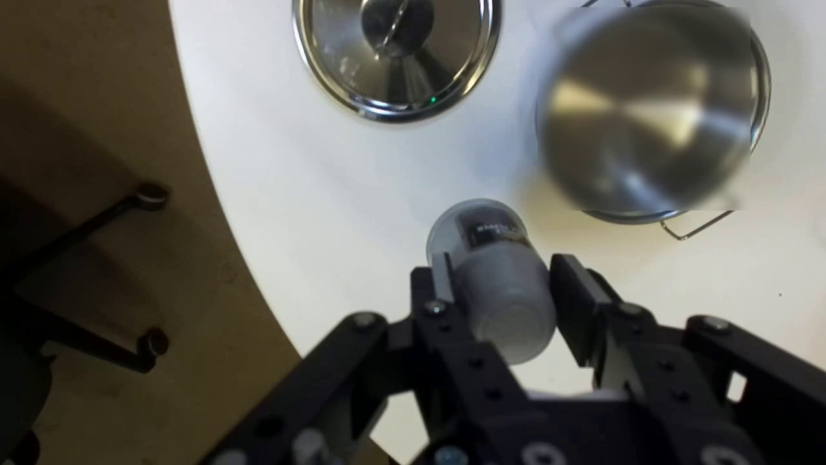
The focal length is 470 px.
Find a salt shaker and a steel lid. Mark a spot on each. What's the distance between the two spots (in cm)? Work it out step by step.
Salt shaker: pixel (516, 303), depth ≈ 15.4 cm
Steel lid: pixel (397, 72), depth ≈ 24.5 cm
Gap in the image plane ≈ 11.5 cm
Depth gap = 24.5 - 15.4 = 9.1 cm
Distance = sqrt(gap in the image plane^2 + depth gap^2) = sqrt(11.5^2 + 9.1^2) = 14.7 cm
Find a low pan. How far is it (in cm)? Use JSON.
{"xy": [645, 110], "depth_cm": 23.9}
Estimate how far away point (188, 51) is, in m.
0.26
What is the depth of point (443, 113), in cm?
25.2
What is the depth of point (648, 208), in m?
0.24
